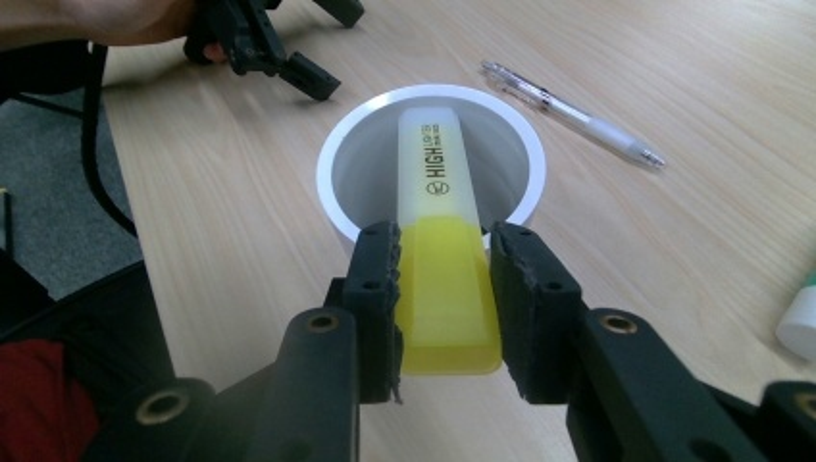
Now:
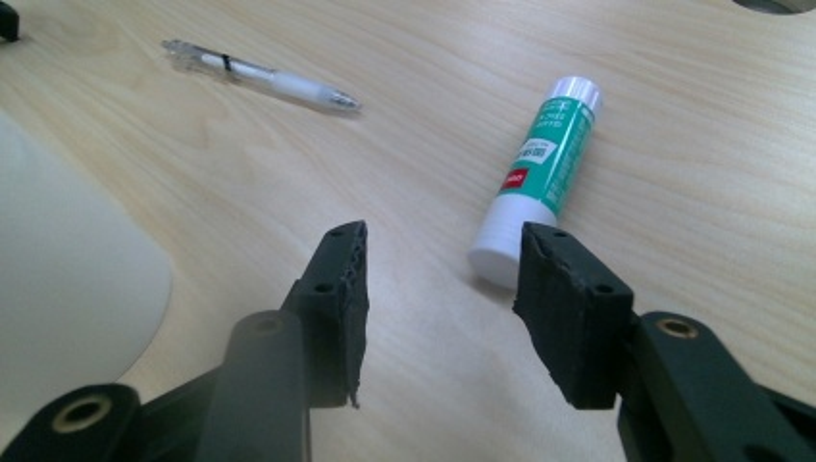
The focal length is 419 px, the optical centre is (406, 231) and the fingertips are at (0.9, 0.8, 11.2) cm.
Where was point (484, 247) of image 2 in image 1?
[803, 324]
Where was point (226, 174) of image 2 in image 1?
[546, 193]
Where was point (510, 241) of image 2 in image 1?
out of view
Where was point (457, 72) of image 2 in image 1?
[753, 154]
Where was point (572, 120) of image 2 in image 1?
out of view
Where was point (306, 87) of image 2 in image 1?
[620, 138]
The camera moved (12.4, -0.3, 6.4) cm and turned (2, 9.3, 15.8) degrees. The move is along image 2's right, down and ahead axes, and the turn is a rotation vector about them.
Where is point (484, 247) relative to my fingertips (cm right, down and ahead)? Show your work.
In image 1: (803, 324)
Lens distortion: small
Corrected for the turn = (803, 324) rotated by (-2, -9.3, -15.8) degrees = (702, 237)
Disparity in x = 702 − 484 = 218 px
Pixels from centre = 702 − 406 = 296 px
Depth = (focal length × move right − pixels from centre × move ahead) ÷ disparity = (419 × 12.4 − 296 × 6.4) ÷ 218 = (5195.6 − 1894.4) ÷ 218 = 3301.2 ÷ 218 = 15.1 cm
Right of the camera = (x − centre x) × depth ÷ focal length = (484 − 406) × 15.1 ÷ 419 = 2.8 cm
Down from the camera = (y − centre y) × depth ÷ focal length = (247 − 231) × 15.1 ÷ 419 = 0.6 cm
From the fingertips = (right, down, depth) − fingertips = (2.8, 0.6, 15.1) − (0.9, 0.8, 11.2) = (1.9, -0.2, 3.9) cm
Between the fingers? no
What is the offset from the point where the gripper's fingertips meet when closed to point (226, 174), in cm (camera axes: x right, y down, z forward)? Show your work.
In image 1: (546, 193)
Lens distortion: small
Corrected for the turn = (546, 193) rotated by (-2, -9.3, -15.8) degrees = (461, 183)
Disparity in x = 461 − 226 = 235 px
Pixels from centre = 461 − 406 = 55 px
Depth = (focal length × move right − pixels from centre × move ahead) ÷ disparity = (419 × 12.4 − 55 × 6.4) ÷ 235 = (5195.6 − 352) ÷ 235 = 4843.6 ÷ 235 = 20.6 cm
Right of the camera = (x − centre x) × depth ÷ focal length = (226 − 406) × 20.6 ÷ 419 = -8.8 cm
Down from the camera = (y − centre y) × depth ÷ focal length = (174 − 231) × 20.6 ÷ 419 = -2.8 cm
From the fingertips = (right, down, depth) − fingertips = (-8.8, -2.8, 20.6) − (0.9, 0.8, 11.2) = (-9.7, -3.6, 9.4) cm
Between the fingers? no
